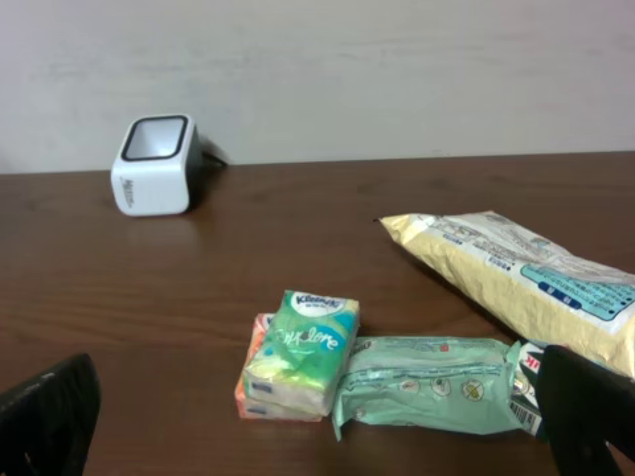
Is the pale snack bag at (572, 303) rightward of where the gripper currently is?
yes
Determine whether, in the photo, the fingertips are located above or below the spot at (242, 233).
below
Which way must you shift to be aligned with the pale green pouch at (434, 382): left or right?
right
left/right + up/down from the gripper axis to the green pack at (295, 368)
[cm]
left 0.9, down 9.6
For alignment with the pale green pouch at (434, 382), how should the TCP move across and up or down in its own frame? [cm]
right 7.1, down 10.9
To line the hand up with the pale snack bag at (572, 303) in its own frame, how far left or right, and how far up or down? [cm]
right 15.0, down 6.6
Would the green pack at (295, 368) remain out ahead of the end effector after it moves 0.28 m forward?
no
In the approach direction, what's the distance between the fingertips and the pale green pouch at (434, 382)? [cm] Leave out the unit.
11.9
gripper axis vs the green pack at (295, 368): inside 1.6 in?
no
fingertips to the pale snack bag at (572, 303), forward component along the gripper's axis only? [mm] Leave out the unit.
137
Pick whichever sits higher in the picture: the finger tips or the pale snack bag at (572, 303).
the pale snack bag at (572, 303)
